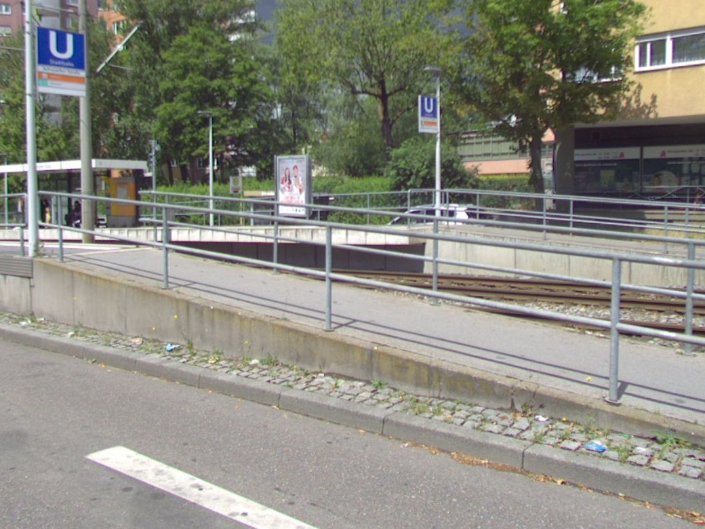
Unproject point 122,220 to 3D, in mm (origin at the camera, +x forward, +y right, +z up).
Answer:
(27540, -9570, 1782)

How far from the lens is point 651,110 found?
2482cm

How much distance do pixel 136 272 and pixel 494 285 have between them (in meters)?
7.69

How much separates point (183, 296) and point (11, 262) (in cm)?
393

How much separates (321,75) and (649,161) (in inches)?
625

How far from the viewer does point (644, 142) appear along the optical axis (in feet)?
93.2

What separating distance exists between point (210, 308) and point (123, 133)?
46.6 metres

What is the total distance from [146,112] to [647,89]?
1511 inches

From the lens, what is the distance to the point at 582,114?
26.5 metres

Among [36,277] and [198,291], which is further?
[36,277]

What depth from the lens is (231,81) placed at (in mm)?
52068

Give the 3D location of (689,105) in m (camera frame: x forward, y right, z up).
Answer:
(23.99, 11.75, 5.45)

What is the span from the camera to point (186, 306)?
22.7 feet

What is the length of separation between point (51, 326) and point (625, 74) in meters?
23.2

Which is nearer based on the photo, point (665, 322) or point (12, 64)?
point (665, 322)

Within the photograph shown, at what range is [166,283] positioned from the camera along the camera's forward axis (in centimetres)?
733

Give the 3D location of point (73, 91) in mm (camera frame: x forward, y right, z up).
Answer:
(9523, -4083, 2443)

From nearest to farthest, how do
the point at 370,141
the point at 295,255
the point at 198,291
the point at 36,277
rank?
1. the point at 198,291
2. the point at 36,277
3. the point at 295,255
4. the point at 370,141

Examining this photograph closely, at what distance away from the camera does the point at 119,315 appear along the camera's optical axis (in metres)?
7.72

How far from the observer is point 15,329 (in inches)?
334

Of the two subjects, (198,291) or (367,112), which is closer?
(198,291)

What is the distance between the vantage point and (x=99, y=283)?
26.0ft

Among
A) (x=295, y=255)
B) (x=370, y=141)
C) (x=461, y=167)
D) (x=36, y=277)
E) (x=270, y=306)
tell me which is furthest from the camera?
(x=370, y=141)
